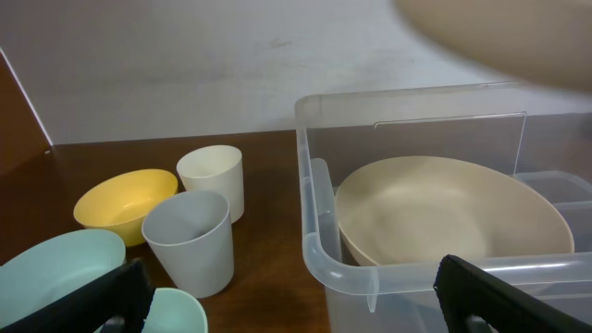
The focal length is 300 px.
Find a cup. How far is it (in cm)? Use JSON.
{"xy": [186, 227], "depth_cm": 29.9}
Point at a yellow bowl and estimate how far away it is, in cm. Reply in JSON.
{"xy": [114, 207], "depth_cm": 40.0}
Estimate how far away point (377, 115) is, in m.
0.376
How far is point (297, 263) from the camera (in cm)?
31.9
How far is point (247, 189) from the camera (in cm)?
45.0
